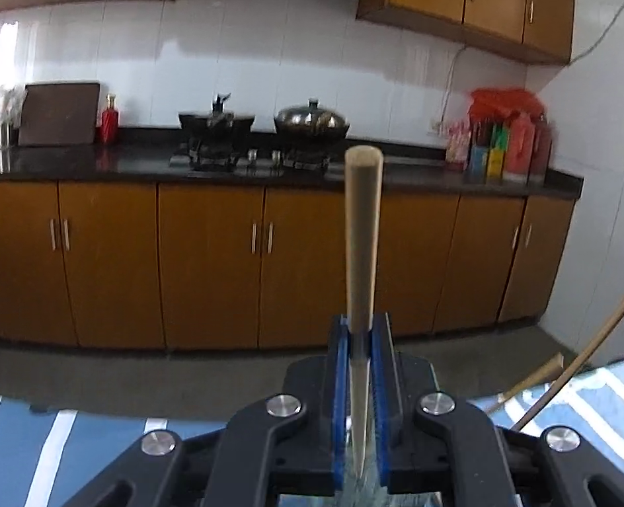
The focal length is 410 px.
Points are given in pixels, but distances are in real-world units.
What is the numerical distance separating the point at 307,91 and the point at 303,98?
3.8 centimetres

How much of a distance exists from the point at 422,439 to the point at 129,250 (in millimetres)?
1458

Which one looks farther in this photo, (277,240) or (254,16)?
(254,16)

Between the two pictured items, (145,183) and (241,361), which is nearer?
(145,183)

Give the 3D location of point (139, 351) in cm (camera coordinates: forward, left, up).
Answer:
(158.1, 73.8, -41.7)

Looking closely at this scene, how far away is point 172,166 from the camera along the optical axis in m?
1.393

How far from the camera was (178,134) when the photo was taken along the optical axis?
1761 millimetres

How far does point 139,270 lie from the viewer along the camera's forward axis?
55.15 inches

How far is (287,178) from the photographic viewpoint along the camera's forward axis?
4.621 feet

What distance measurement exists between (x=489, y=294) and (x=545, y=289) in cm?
40.0

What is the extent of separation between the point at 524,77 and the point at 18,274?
2796mm

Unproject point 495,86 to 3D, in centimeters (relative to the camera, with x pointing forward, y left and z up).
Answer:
(203.0, -104.5, 96.4)

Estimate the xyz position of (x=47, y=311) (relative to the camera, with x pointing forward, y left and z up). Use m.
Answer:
(1.365, 1.065, -0.246)

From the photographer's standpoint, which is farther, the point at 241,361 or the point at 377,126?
the point at 377,126

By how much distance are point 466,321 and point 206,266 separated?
122.6 centimetres

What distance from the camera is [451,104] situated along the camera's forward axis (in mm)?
2018

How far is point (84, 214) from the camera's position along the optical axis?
1.273m

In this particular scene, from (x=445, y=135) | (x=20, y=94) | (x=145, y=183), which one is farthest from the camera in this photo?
(x=445, y=135)

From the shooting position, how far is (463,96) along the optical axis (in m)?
2.012

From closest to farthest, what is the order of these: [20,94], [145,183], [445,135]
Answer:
[145,183]
[20,94]
[445,135]

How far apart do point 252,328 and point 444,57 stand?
1.672m

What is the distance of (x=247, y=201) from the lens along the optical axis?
1.400 m

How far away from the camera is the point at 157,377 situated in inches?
57.33
